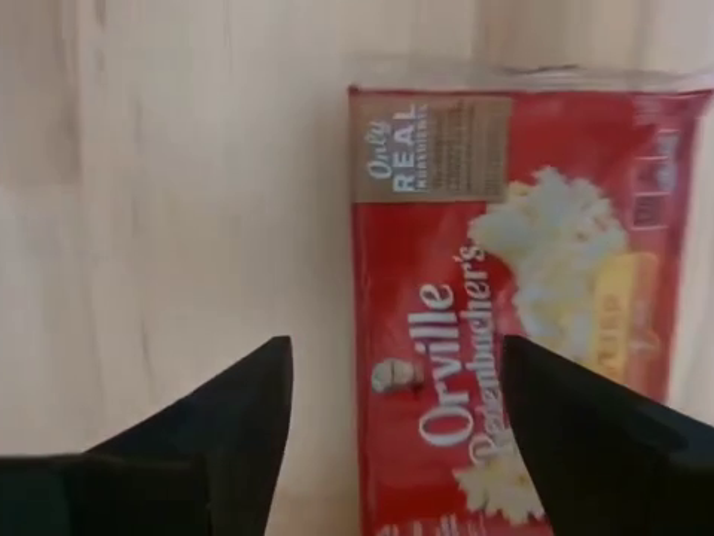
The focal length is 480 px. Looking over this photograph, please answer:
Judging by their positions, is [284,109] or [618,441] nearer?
[618,441]

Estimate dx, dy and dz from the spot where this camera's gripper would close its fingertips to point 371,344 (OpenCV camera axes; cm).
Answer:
(-0.6, 0.4, 3.5)

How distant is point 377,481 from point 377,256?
0.076 m

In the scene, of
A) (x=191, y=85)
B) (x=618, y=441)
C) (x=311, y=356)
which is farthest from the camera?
(x=311, y=356)

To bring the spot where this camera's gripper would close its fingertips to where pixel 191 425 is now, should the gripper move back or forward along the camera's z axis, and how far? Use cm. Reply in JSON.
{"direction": "back", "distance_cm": 4.4}

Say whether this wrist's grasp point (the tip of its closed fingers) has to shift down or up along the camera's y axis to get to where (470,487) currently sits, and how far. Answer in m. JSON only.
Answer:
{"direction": "down", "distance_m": 0.054}

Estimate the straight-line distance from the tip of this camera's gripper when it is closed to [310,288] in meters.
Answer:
0.052

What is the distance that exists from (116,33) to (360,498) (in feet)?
0.523

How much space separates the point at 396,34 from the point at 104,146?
8.9 cm

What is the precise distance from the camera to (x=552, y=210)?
139 mm

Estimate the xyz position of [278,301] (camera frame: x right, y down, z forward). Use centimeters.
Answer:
(-2.5, 1.1, 15.2)

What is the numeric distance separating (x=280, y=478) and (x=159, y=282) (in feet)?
0.257

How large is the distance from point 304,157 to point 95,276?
0.235 ft

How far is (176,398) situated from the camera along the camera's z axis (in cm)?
15.4

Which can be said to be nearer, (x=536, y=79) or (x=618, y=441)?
(x=618, y=441)

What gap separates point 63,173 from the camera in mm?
136

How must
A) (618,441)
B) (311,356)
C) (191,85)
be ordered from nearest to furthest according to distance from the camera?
1. (618,441)
2. (191,85)
3. (311,356)

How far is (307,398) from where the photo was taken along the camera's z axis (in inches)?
6.30

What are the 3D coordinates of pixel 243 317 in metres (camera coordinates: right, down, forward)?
(-0.036, 0.016, 0.151)

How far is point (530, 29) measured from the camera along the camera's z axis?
144mm

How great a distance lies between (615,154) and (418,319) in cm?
7.4

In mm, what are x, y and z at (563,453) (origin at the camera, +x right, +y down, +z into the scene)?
(35, 31, 80)

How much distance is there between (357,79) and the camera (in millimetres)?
141

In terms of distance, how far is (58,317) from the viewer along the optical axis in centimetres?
14.4

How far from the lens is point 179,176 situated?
0.460ft

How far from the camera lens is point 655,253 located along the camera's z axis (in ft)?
0.478
